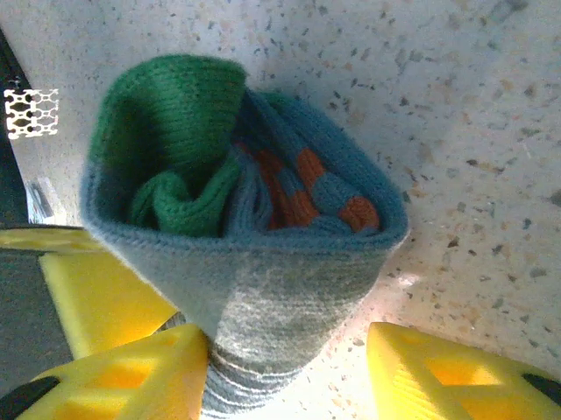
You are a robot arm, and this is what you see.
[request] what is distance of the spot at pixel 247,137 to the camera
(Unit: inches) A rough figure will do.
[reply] About 4 inches
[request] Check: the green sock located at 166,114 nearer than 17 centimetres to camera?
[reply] Yes
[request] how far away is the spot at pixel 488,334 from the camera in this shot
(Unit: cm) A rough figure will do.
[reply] About 8 centimetres
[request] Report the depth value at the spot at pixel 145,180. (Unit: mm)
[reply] About 81 millimetres
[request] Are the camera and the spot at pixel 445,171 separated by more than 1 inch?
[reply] Yes
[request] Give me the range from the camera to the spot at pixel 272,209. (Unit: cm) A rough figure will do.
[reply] About 9 centimetres
